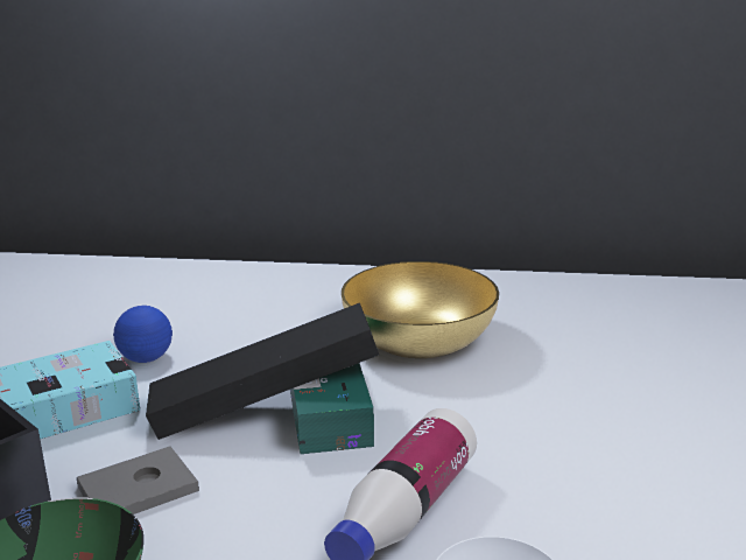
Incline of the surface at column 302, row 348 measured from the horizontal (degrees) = 17
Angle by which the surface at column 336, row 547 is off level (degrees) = 90
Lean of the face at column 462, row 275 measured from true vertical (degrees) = 10
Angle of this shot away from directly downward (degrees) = 67
